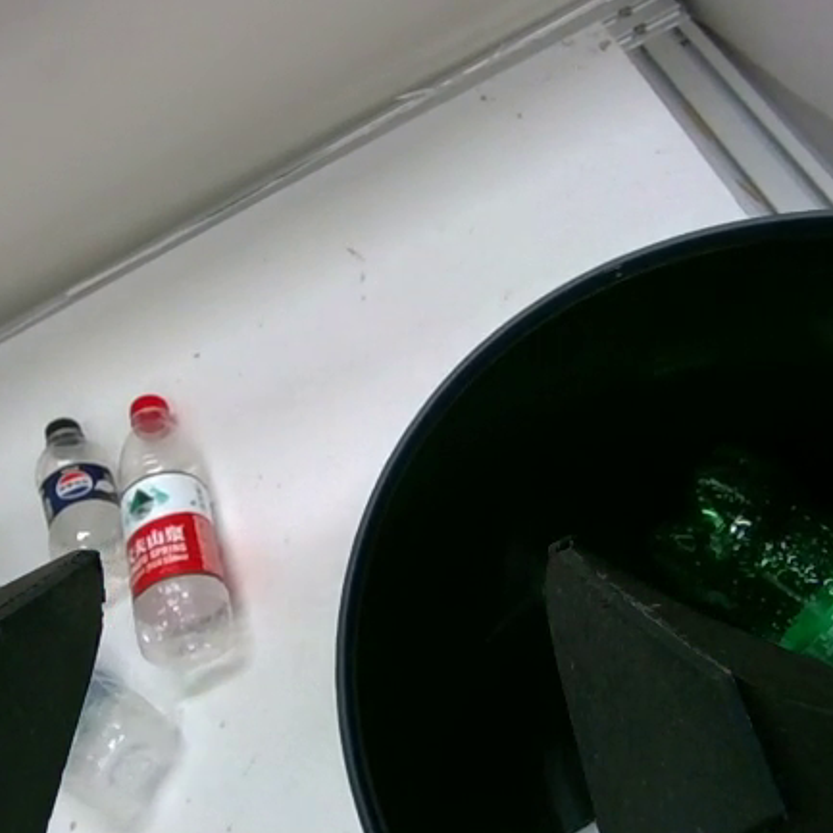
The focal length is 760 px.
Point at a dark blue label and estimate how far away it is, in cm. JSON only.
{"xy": [79, 481], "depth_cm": 57.4}
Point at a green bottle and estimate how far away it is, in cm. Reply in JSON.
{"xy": [810, 581], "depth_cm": 26.8}
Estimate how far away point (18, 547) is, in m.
0.65
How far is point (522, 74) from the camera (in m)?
0.64
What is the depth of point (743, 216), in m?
0.50
